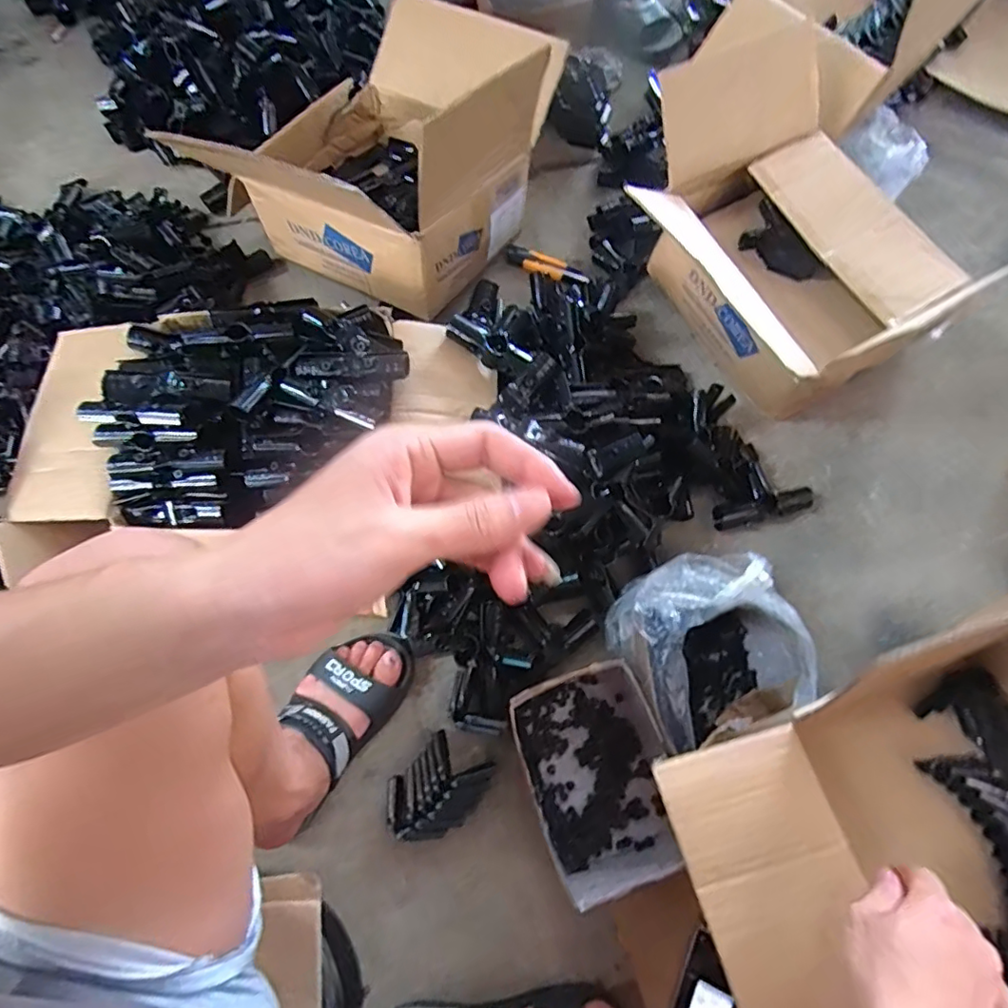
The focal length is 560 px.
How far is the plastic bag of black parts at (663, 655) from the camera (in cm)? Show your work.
Endpoints: (702, 555), (793, 708)
Real span ≈ 20.8 cm
Apparent span = √((793 − 702)² + (708 − 555)²) = 178 px
Distance from the camera = focal length × real span / apparent span = 560 × 20.8 / 178 = 65.4 cm
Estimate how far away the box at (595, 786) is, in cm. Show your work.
Endpoints: (567, 673), (639, 888)
Real span ≈ 25.3 cm
Apparent span = √((639 − 567)² + (888 − 673)²) = 227 px
Distance from the camera = focal length × real span / apparent span = 560 × 25.3 / 227 = 62.4 cm
